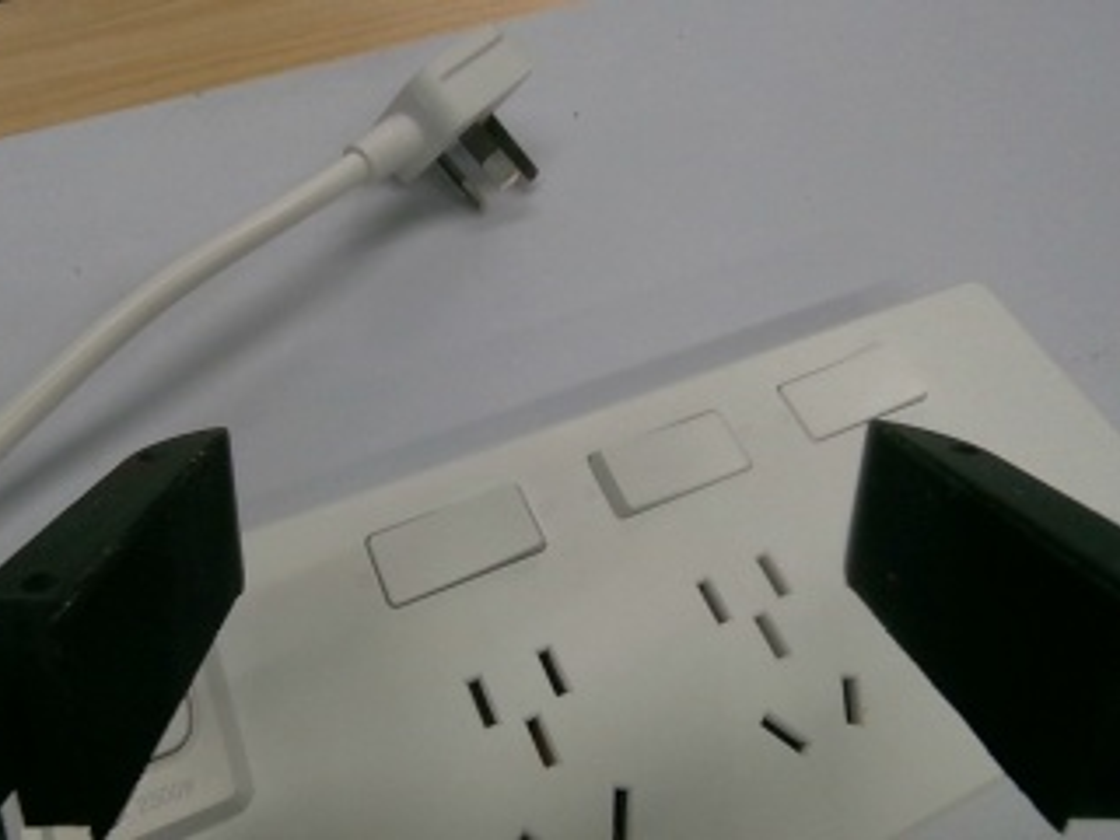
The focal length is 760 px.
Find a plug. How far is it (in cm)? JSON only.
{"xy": [435, 131], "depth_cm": 18.4}
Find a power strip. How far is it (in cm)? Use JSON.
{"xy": [554, 645], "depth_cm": 12.8}
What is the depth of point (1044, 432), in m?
0.15
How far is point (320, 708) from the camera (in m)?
0.12
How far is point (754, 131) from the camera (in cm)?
23.0
